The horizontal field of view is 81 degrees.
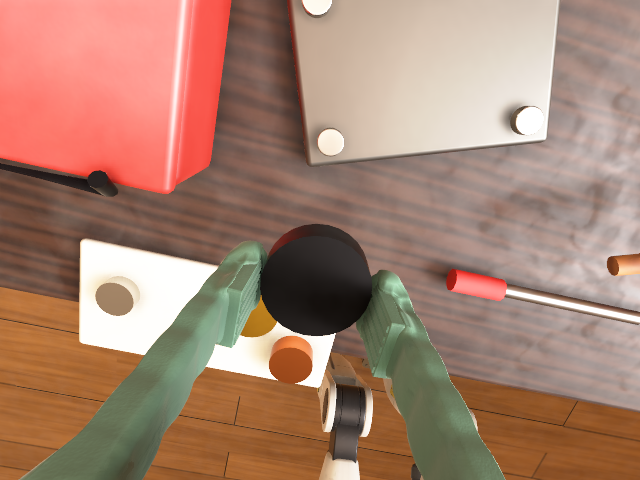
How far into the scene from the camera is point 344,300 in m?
0.163

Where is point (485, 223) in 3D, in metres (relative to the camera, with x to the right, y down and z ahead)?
(0.156, -0.016, 0.355)

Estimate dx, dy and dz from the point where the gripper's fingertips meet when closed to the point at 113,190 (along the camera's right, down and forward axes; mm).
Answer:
(-128, -54, 65)

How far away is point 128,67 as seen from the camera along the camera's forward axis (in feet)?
0.711

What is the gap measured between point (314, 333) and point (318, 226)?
4.8 cm

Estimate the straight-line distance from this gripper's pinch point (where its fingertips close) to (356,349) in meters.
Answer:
0.252

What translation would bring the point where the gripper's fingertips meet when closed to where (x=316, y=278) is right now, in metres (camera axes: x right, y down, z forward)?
(0.002, -0.007, -0.016)

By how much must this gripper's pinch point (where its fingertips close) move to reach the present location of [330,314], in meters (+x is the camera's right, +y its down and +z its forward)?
(0.008, 0.010, -0.010)

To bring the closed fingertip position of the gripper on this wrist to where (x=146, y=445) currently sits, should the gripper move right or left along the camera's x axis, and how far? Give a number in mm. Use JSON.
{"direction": "left", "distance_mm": 35}

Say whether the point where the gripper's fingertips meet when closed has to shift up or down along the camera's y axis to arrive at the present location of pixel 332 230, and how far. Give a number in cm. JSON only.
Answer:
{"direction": "up", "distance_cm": 2.7}

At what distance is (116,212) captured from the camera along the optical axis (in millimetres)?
354

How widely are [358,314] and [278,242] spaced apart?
47 mm

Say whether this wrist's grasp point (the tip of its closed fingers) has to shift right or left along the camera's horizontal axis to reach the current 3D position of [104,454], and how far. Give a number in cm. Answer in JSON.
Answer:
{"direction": "left", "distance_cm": 3.8}

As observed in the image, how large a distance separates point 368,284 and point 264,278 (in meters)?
0.044

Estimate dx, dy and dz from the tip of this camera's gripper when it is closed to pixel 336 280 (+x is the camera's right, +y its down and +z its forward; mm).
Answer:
(10, -6, -15)

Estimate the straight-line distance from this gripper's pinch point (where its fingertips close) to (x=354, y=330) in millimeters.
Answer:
236

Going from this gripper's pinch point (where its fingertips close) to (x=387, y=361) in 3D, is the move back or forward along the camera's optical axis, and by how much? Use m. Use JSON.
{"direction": "back", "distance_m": 0.031}

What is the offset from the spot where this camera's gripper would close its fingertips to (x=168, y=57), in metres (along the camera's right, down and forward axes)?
(-0.083, -0.127, 0.040)

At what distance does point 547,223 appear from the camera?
1.165ft

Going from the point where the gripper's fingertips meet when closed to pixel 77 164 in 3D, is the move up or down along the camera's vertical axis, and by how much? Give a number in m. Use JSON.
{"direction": "up", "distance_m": 0.070}
